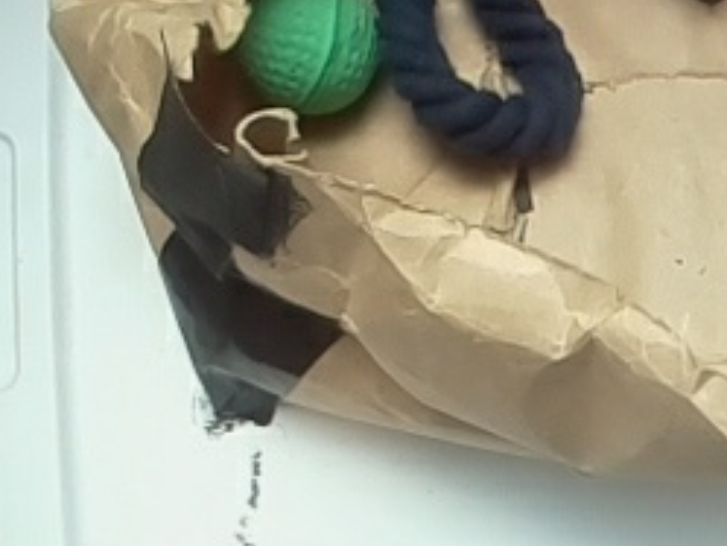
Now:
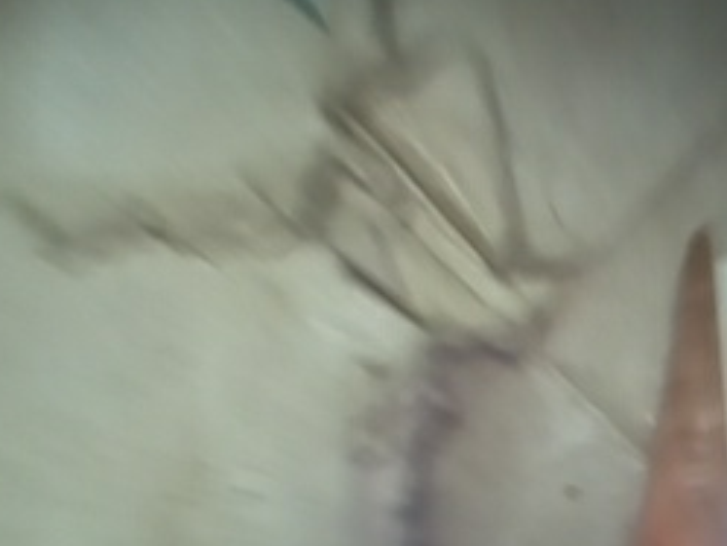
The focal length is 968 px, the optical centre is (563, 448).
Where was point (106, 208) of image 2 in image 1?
out of view
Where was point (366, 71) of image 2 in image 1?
out of view
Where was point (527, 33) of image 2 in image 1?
out of view
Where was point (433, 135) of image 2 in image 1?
out of view
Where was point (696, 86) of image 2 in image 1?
out of view
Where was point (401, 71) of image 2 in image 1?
out of view
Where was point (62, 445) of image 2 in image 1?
out of view
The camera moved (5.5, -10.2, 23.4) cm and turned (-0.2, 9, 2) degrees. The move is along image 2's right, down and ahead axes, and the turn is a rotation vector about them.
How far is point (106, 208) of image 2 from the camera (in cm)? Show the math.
Same point in image 1: out of view, so can't triangulate
Depth by eye ≈ 8.3 cm
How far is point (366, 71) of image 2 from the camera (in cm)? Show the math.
Same point in image 1: out of view, so can't triangulate
Depth by eye ≈ 8.6 cm
